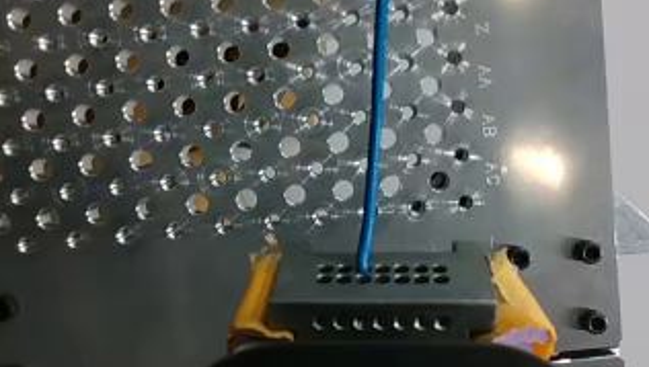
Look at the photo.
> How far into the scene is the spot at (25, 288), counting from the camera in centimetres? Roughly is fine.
The picture puts the spot at (25, 288) at a depth of 26 centimeters.
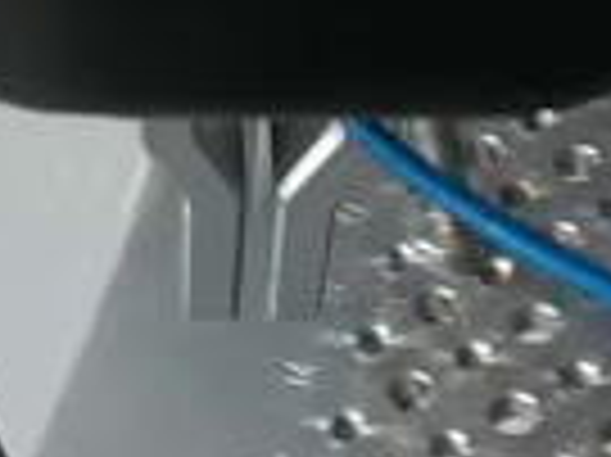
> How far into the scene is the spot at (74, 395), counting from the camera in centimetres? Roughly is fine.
The picture puts the spot at (74, 395) at a depth of 29 centimeters.
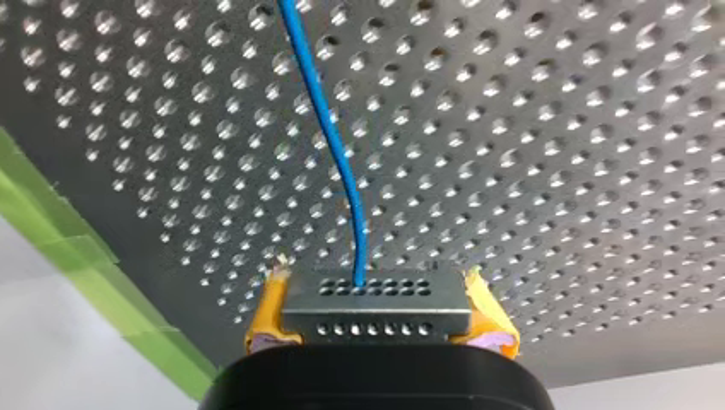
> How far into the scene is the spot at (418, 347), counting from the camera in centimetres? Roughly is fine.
The picture puts the spot at (418, 347) at a depth of 8 centimeters.
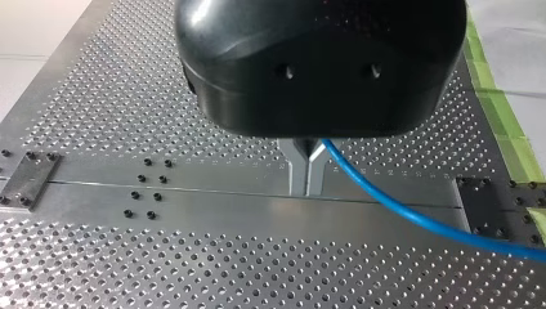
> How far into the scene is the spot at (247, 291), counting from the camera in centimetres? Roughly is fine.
The picture puts the spot at (247, 291) at a depth of 45 centimeters.
